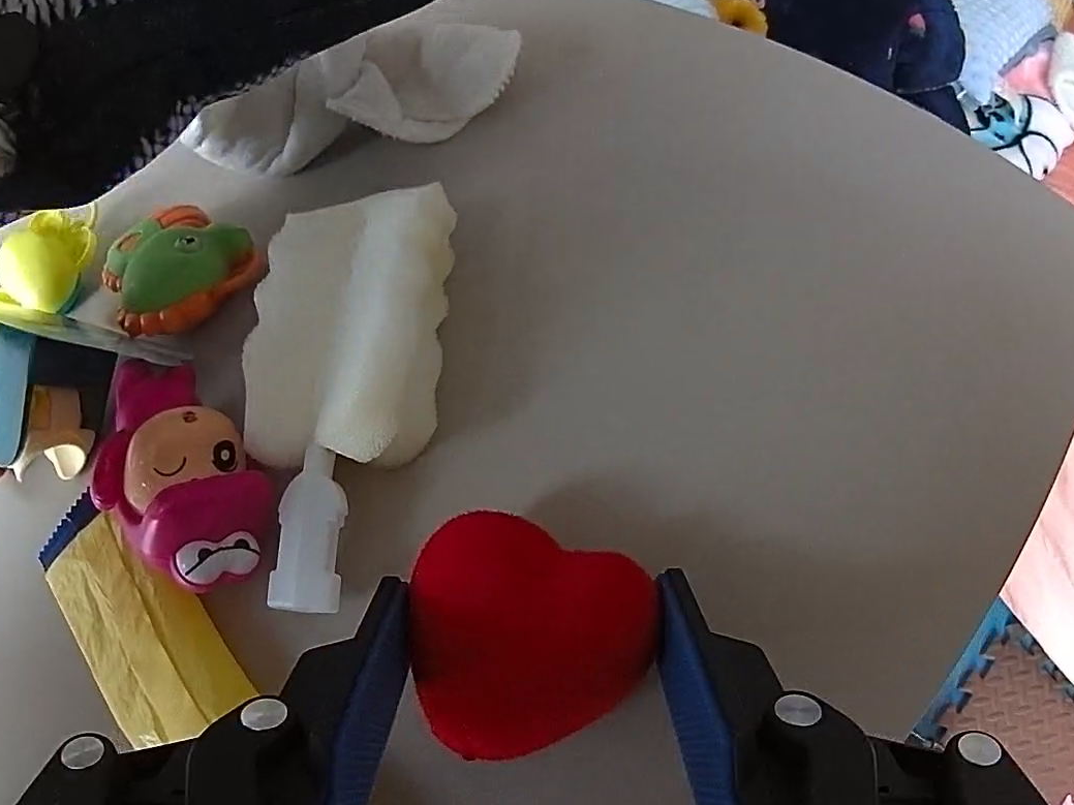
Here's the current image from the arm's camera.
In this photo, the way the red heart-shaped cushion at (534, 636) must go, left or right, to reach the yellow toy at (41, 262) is left.
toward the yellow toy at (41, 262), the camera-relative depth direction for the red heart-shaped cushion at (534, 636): farther
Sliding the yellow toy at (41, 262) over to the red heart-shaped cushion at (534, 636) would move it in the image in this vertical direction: down.
